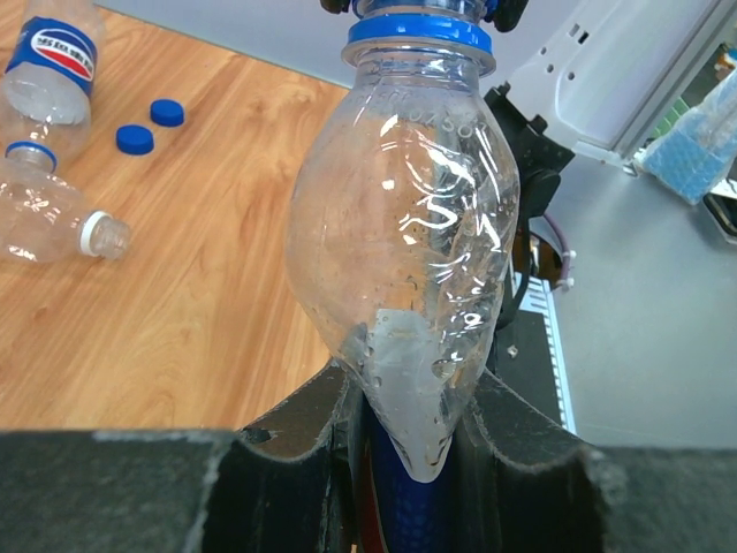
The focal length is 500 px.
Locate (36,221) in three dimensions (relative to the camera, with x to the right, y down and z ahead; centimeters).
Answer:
(-21.3, -3.5, 33.9)

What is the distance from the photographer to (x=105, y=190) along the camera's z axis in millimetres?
426

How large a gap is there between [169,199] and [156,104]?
12.2 cm

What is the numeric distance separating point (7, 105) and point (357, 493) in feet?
1.479

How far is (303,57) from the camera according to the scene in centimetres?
70.0

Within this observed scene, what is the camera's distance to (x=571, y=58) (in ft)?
1.147

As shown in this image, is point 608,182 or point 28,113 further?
point 608,182

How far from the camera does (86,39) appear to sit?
0.477 meters

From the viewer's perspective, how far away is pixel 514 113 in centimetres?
38.3

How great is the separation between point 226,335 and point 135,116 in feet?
0.865

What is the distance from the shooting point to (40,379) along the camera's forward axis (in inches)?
12.45

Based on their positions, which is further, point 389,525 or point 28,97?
point 28,97

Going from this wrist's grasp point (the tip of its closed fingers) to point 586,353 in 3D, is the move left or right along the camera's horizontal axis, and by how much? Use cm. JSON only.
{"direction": "right", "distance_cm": 18.8}

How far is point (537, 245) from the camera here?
529mm

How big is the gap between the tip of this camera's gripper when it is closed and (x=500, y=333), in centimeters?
29.7

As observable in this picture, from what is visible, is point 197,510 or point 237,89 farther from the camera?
point 237,89

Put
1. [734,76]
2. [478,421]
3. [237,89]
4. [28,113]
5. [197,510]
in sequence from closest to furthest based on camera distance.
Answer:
[197,510]
[478,421]
[28,113]
[237,89]
[734,76]

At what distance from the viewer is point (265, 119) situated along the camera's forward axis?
0.548 metres

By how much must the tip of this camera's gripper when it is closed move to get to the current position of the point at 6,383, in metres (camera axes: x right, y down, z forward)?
(-0.225, 0.044, 0.162)

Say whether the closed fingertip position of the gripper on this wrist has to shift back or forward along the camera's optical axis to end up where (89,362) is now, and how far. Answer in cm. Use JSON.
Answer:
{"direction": "forward", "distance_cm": 18.1}

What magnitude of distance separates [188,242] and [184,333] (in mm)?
87

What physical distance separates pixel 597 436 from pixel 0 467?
42.3cm

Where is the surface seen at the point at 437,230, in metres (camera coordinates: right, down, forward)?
(0.012, -0.008, 0.084)

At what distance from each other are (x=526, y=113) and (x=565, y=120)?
0.030 meters

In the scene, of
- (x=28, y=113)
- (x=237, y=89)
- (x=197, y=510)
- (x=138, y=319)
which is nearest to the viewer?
(x=197, y=510)

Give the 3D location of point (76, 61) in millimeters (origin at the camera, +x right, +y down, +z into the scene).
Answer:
(-249, -184, 449)

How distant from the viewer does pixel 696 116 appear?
0.654 m
